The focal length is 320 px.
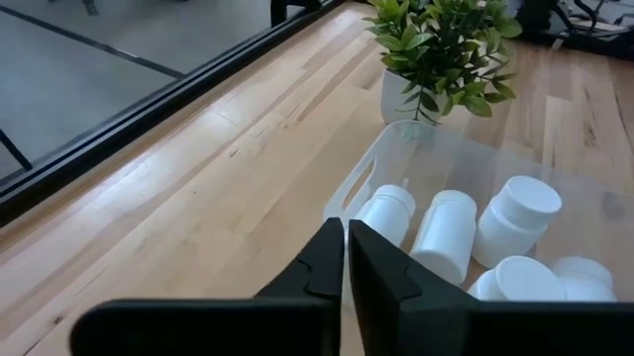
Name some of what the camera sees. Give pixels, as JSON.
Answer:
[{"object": "clear glossy plastic basket", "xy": [362, 183]}]

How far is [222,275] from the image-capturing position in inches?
9.90

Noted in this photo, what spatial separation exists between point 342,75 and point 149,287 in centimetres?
36.7

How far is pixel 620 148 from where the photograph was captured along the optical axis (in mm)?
376

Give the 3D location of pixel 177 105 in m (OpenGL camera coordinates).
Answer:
(-0.176, 0.094, -0.398)

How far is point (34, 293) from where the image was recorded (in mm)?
237

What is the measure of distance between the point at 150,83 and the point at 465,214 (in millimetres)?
2307

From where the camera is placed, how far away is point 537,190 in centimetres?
22.9

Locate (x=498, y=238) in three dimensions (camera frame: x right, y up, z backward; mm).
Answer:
(134, -44, -238)

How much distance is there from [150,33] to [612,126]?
9.983 ft

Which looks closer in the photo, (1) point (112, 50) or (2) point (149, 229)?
(2) point (149, 229)

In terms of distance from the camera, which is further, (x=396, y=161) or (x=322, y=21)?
(x=322, y=21)

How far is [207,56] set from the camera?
2354 mm

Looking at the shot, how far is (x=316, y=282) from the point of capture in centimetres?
6.4

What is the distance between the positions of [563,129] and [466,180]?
0.183 metres

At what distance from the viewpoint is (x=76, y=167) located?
0.315 metres

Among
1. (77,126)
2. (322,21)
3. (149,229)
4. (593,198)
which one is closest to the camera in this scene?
(149,229)

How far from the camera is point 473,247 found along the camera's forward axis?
0.263m
